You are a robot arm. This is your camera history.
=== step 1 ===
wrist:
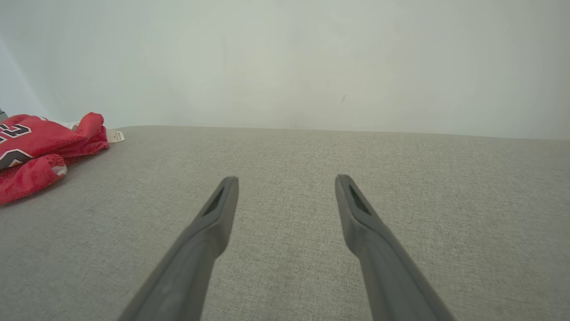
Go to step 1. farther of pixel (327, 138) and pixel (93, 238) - Pixel (327, 138).
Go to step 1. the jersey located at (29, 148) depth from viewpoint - 32.9 centimeters.
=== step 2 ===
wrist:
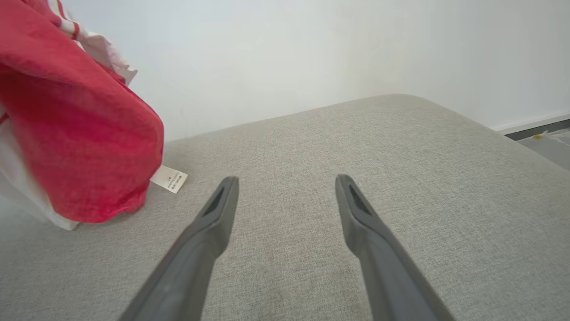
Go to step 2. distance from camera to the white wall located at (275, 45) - 56.2 centimeters.
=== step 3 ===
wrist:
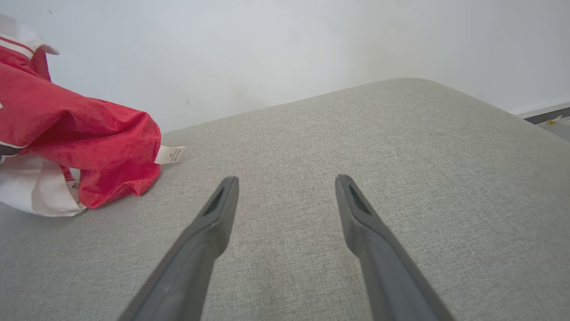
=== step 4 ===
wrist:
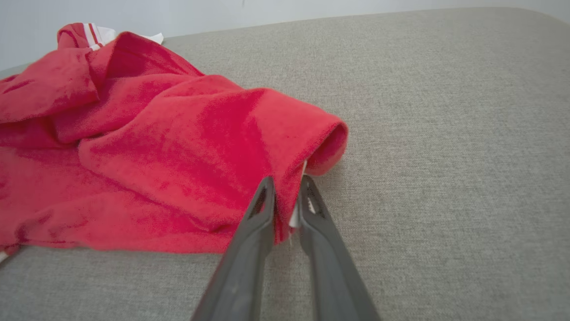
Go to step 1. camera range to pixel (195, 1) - 54.8 centimeters.
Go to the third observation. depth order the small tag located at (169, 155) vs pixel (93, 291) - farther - The small tag located at (169, 155).
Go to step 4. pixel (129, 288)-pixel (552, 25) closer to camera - Pixel (129, 288).
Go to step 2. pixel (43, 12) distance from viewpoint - 17.6 centimeters.
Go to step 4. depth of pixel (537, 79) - 17.7 centimeters.
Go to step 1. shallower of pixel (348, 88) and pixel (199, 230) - Pixel (199, 230).
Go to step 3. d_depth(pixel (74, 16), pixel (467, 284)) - 36.6 centimeters.
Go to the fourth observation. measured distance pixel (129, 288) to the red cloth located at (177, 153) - 7.6 centimeters.
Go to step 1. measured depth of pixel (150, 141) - 43.8 centimeters.
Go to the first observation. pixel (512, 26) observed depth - 37.1 centimeters.
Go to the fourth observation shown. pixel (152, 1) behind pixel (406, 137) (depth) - 39.1 centimeters.
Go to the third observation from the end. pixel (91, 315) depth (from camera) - 17.3 centimeters.
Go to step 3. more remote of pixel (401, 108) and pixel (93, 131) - Pixel (401, 108).
